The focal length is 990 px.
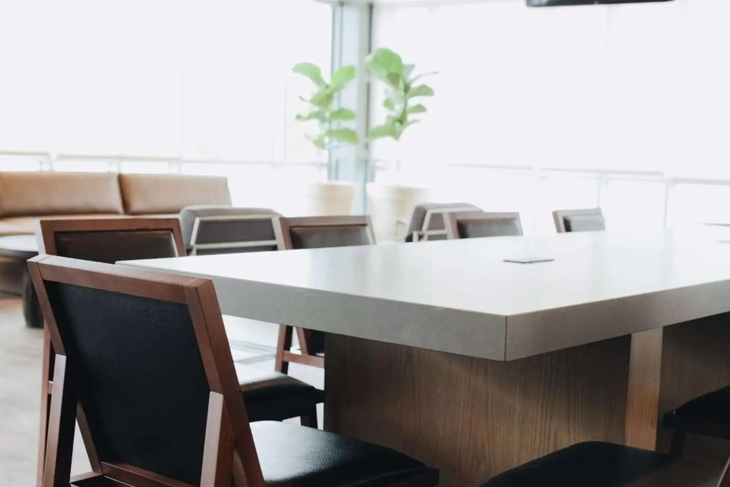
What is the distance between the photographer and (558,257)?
2367 millimetres

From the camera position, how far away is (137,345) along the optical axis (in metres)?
1.42

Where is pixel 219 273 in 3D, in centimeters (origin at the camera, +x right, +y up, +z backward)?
(-26, -5, -178)

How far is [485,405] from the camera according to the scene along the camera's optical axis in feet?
6.93

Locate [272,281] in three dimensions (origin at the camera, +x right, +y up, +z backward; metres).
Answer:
(-0.15, -0.06, -1.67)

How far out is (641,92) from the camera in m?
8.39

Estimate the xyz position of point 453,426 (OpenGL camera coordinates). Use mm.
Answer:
(193, -402, -2156)

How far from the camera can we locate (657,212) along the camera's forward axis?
27.3 ft

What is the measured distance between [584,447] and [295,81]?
8.46 metres

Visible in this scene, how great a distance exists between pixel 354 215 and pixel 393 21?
7.12m

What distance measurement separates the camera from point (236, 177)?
9585mm

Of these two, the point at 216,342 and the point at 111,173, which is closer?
the point at 216,342

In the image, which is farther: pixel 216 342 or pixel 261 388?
pixel 261 388

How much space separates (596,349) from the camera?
1.97 metres

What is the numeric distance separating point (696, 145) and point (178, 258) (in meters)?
6.73

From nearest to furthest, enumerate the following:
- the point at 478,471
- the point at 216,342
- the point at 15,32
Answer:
the point at 216,342 → the point at 478,471 → the point at 15,32

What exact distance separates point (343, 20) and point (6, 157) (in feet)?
12.5

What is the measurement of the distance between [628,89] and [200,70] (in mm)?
3778

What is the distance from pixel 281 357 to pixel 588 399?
1.42m

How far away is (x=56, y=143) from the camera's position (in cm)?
817

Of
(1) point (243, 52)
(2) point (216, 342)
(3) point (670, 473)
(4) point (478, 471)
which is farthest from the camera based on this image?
(1) point (243, 52)

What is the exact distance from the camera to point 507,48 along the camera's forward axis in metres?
9.23

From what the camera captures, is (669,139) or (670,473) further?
(669,139)
